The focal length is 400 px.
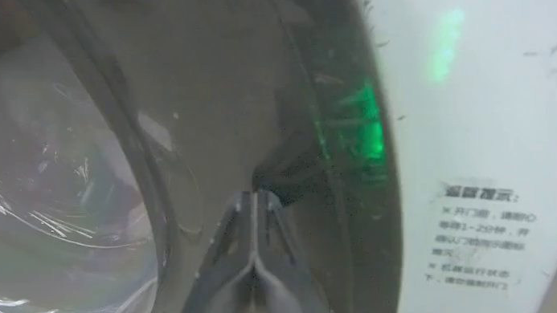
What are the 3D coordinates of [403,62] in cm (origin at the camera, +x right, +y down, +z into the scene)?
(3.6, -2.7, 11.9)

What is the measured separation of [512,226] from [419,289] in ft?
0.144

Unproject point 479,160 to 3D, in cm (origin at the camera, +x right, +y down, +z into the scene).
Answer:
(6.3, 0.1, 12.9)

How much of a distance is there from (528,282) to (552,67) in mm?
83

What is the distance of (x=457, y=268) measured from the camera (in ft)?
0.502

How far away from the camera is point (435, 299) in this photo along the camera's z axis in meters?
0.164

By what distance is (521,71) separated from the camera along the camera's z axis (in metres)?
0.114

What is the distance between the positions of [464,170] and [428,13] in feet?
0.171

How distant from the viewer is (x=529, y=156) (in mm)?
126

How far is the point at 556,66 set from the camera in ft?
0.366

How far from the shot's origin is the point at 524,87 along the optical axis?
0.116m

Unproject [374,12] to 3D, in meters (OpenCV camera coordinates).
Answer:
(0.027, -0.040, 0.114)

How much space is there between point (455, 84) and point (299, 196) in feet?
0.182

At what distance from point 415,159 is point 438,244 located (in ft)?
0.125

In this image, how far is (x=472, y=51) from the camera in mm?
114

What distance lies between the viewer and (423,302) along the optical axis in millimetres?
166

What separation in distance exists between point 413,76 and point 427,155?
0.028 m

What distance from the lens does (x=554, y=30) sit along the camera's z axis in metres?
0.108
